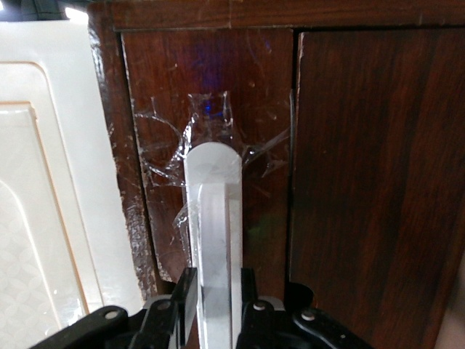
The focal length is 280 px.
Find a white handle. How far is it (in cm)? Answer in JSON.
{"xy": [213, 217], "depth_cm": 13.7}
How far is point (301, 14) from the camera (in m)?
0.125
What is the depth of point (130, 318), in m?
0.113
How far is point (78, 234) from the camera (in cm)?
17.2
